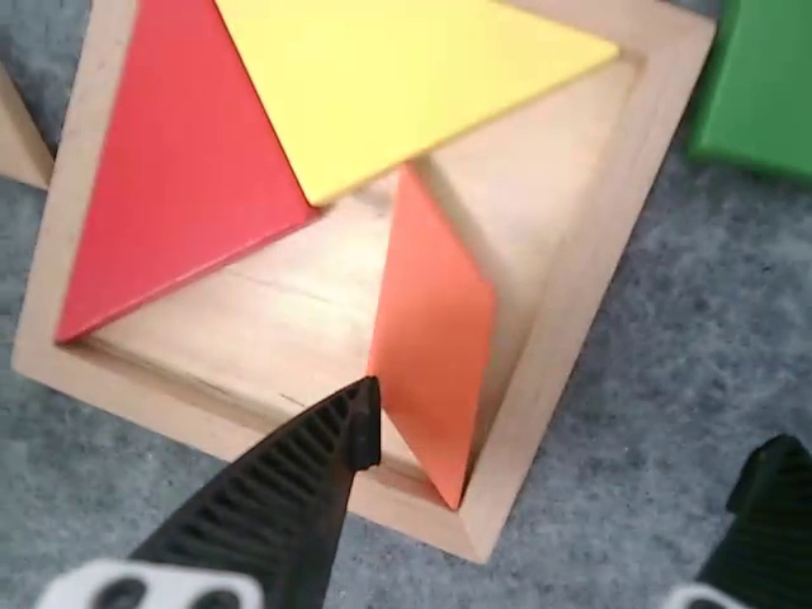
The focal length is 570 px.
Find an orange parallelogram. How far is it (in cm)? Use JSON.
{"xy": [432, 336], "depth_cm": 13.0}
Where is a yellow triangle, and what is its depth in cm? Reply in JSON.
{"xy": [381, 75], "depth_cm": 12.6}
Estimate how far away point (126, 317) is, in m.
0.15
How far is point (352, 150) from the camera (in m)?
0.13
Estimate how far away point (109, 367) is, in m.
0.15
